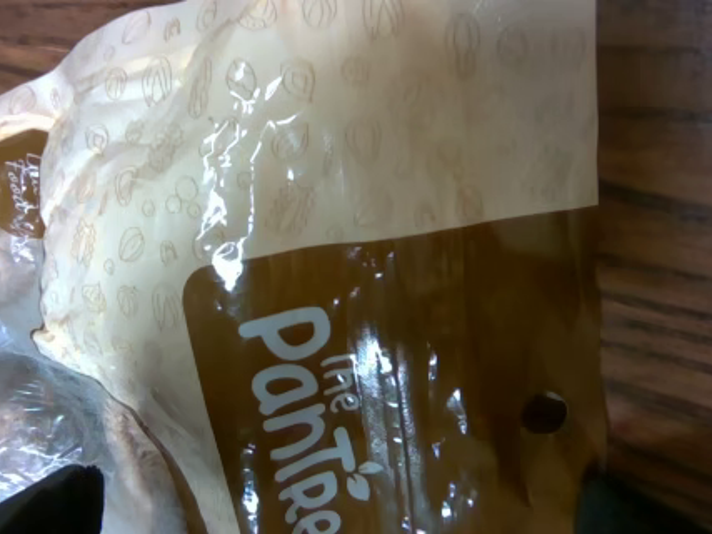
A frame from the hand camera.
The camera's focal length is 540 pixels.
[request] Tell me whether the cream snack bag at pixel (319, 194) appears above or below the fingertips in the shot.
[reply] above
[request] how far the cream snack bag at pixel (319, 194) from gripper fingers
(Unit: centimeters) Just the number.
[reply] 5.3
